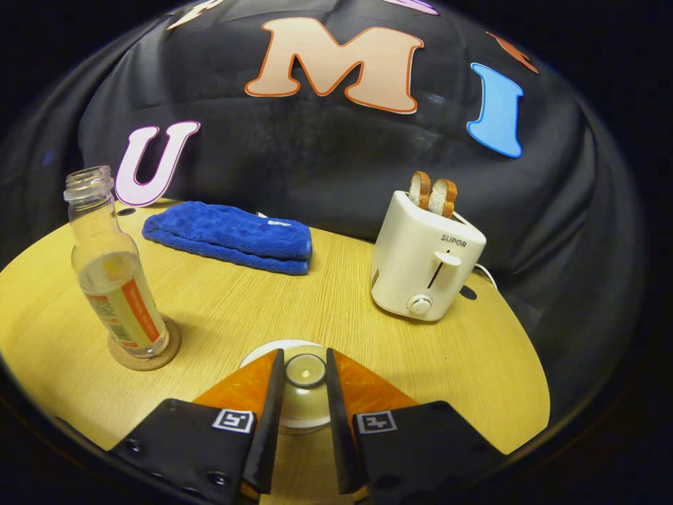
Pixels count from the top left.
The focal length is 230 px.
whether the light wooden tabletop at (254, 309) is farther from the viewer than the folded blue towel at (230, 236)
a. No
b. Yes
a. No
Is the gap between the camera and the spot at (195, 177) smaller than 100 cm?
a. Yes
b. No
a. Yes
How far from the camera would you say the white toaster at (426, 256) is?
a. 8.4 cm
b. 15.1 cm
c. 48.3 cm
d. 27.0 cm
d. 27.0 cm
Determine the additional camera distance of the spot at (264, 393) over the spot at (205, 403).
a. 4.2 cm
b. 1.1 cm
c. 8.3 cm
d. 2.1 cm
d. 2.1 cm
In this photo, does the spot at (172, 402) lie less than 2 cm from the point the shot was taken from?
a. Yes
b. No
b. No
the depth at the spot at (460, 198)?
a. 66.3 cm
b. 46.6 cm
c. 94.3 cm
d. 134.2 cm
b. 46.6 cm
